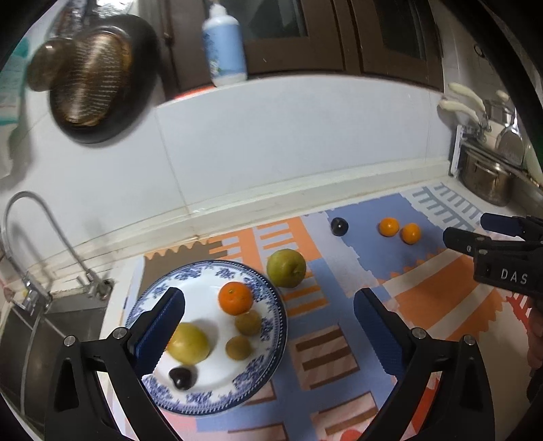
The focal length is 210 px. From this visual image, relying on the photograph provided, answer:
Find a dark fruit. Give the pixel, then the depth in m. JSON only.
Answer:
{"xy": [339, 226], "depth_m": 0.311}

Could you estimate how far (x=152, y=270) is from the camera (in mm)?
318

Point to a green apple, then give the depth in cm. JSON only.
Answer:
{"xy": [287, 267], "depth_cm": 23.8}

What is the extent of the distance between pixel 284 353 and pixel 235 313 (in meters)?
0.072

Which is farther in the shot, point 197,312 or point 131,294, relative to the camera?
point 131,294

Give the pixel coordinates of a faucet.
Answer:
(59, 230)

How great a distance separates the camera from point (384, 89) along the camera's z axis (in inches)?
11.70

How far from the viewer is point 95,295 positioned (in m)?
0.269

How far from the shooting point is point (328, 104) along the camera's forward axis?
305mm

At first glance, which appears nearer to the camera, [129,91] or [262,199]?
[129,91]

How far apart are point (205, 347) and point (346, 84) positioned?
442mm

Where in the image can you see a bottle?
[223, 44]

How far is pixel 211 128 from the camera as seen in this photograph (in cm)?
29.1

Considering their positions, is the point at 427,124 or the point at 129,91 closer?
the point at 129,91

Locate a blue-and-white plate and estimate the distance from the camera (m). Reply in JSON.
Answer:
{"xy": [268, 305], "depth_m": 0.231}

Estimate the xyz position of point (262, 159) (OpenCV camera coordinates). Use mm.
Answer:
(-11, -120, 342)

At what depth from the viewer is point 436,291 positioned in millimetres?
202

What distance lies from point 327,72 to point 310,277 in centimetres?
39.1

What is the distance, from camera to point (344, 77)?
27.9 cm

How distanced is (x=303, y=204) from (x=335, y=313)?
22.7 cm

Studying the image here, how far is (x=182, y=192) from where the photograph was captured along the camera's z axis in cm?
34.0

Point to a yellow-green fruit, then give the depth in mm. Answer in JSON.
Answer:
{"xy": [190, 343], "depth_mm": 172}

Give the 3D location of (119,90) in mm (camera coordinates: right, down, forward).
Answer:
(-205, -192, 180)
